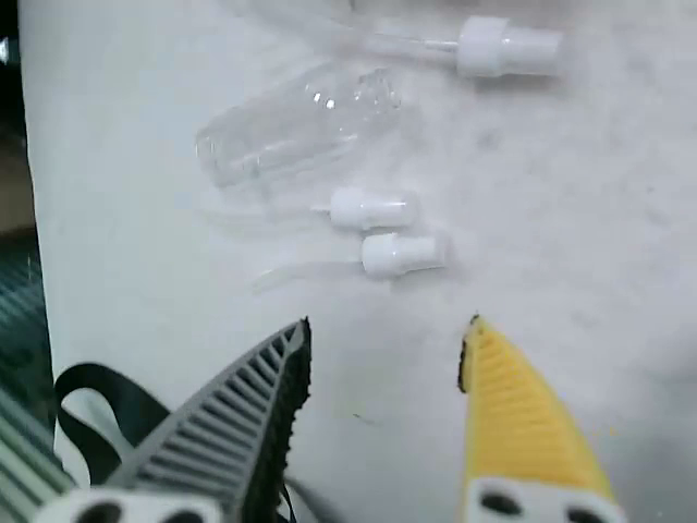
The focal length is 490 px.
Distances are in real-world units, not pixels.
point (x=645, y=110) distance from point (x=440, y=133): 86 mm.
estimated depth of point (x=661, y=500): 241 mm.
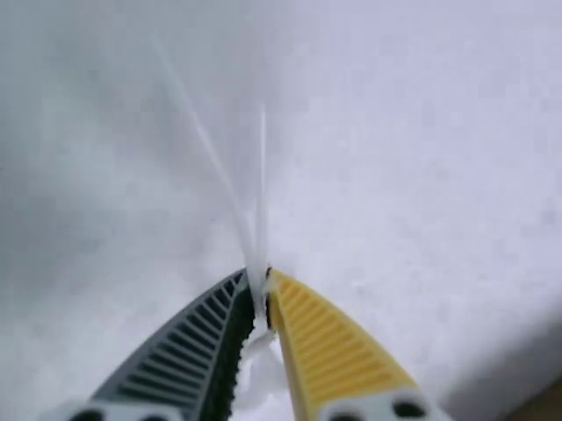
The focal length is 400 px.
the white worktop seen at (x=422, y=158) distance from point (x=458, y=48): 36 mm.
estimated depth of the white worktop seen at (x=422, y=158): 139 mm.
